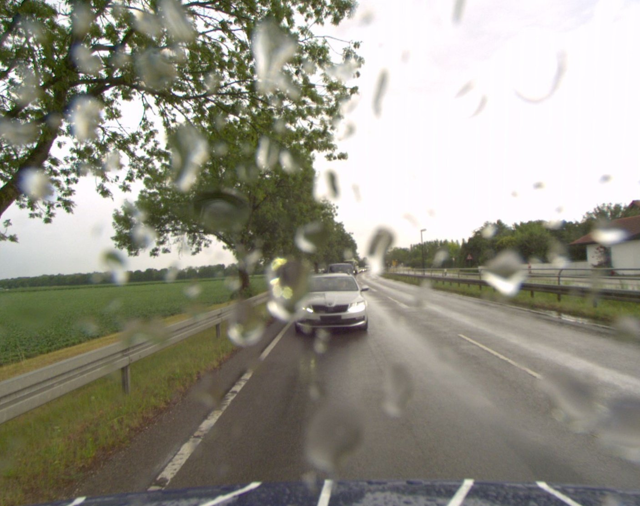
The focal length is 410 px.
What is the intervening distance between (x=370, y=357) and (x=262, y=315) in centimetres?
761

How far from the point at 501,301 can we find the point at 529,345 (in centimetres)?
933

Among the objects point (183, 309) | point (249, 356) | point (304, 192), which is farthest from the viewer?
point (183, 309)

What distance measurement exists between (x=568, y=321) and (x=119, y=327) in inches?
821

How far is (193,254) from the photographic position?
100ft

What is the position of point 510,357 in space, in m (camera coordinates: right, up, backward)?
(3.36, -1.85, -7.12)

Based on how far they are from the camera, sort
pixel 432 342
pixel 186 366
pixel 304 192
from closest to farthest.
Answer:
pixel 186 366 → pixel 432 342 → pixel 304 192

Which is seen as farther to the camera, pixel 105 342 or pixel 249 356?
pixel 105 342

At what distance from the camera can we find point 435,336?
9.56 metres

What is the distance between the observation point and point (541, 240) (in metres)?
40.0

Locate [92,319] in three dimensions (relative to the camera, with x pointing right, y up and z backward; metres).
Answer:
(-14.76, -4.35, -27.08)

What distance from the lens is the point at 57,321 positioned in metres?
26.9

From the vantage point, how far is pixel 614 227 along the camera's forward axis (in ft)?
113

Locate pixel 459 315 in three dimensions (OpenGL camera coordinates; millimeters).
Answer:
(4583, -2040, -13363)

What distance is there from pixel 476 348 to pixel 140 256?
21077 millimetres

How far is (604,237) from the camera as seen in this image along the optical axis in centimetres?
3310

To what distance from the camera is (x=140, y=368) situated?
5.24m

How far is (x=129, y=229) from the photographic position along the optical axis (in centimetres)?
2245

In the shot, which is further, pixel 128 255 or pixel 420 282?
pixel 420 282

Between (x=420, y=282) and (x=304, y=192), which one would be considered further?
(x=420, y=282)

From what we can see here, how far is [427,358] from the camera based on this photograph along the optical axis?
7.33m

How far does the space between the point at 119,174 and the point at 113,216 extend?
13.2 m

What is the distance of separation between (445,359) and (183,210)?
18758 millimetres
